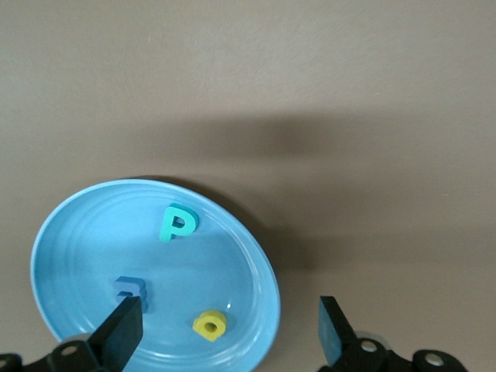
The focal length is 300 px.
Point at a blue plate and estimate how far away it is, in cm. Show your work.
Location: (86, 225)
Edges: (30, 275), (274, 275)
Apparent size = 274 - 30 = 244 px
Actual size ≈ 18.9 cm
Distance = focal length * actual size / apparent size = 300 * 18.9 / 244 = 23.2 cm
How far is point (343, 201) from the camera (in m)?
0.22
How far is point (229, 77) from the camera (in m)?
0.20
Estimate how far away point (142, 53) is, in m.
0.20
